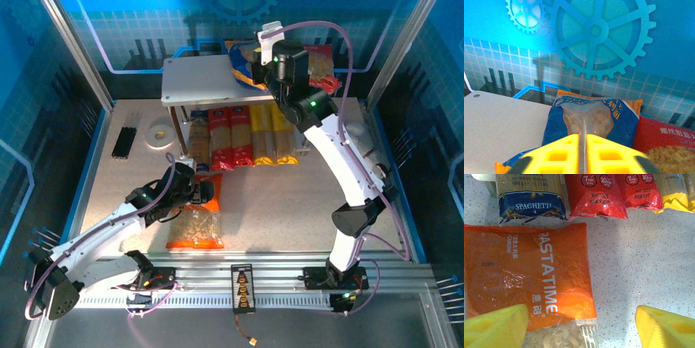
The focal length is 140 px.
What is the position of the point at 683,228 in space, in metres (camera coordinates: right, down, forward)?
(0.274, -0.083, 0.364)

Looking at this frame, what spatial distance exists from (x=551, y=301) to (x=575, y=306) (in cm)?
3.5

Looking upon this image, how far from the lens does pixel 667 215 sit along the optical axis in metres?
0.356

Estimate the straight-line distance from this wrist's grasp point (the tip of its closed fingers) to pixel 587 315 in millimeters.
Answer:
120

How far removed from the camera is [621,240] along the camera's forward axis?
0.296 metres

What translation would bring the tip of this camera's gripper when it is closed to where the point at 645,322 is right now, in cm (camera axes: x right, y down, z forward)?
(3.7, 0.1, -1.3)

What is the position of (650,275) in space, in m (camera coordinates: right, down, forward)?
(0.152, 0.031, 0.300)

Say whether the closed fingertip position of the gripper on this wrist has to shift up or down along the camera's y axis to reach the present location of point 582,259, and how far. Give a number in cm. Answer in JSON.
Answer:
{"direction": "up", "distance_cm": 3.6}

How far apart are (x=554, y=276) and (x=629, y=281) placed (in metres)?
0.165

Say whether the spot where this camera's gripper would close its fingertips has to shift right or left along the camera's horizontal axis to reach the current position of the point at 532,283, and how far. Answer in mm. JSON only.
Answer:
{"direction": "left", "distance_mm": 63}

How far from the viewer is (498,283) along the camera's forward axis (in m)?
0.176

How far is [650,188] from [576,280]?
17.3 centimetres

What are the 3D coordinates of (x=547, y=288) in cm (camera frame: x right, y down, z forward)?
(-4.3, 3.7, 18.8)

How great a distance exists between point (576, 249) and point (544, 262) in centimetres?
5.1

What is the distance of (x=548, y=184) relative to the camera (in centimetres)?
16.9

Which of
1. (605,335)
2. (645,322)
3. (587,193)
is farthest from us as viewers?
(605,335)

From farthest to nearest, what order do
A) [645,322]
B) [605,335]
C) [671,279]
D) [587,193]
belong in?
[671,279], [605,335], [587,193], [645,322]

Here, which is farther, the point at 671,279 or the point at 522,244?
the point at 671,279

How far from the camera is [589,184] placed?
0.171 meters

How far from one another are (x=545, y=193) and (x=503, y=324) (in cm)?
14.6

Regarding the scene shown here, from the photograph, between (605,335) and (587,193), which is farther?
(605,335)

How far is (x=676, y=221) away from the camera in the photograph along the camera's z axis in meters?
0.360

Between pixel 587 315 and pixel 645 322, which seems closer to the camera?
pixel 645 322

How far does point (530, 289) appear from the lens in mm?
184

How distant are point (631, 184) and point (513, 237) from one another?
185 mm

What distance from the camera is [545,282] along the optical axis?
0.186 metres

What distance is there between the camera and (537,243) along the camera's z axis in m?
0.194
